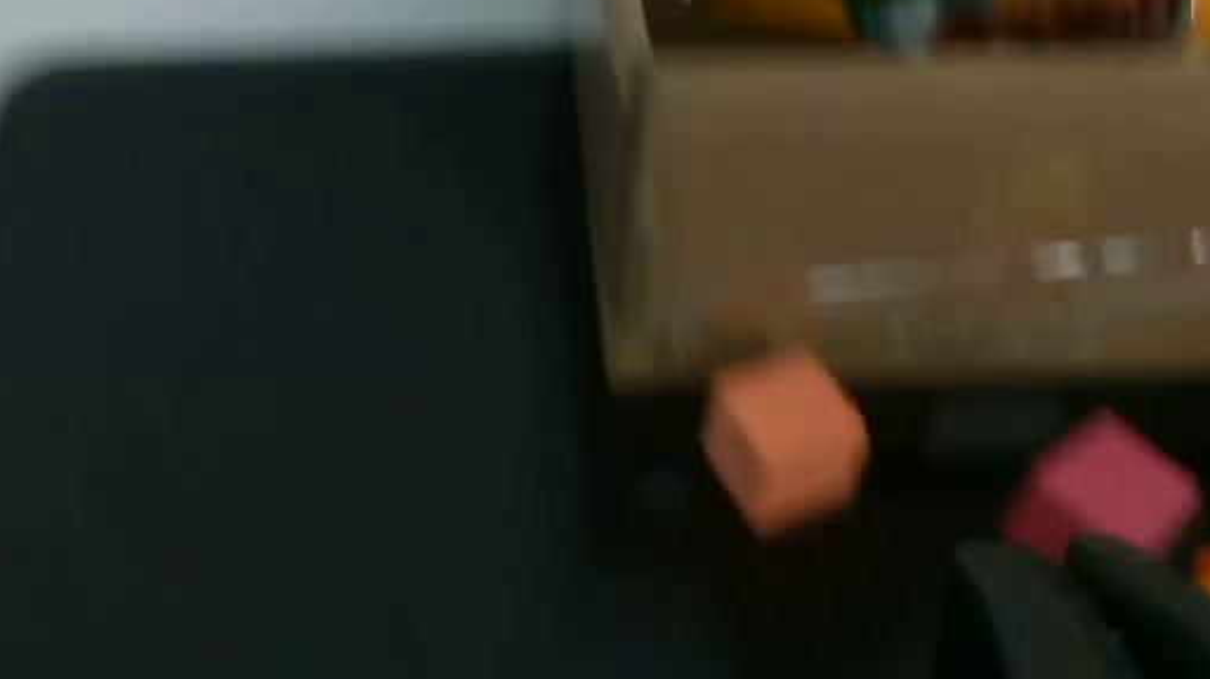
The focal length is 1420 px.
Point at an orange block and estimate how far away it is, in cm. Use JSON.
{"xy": [781, 430], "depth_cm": 44.0}
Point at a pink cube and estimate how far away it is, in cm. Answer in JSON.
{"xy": [1107, 482], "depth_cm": 42.8}
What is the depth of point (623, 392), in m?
0.494
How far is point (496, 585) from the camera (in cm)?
44.0
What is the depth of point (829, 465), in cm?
44.5
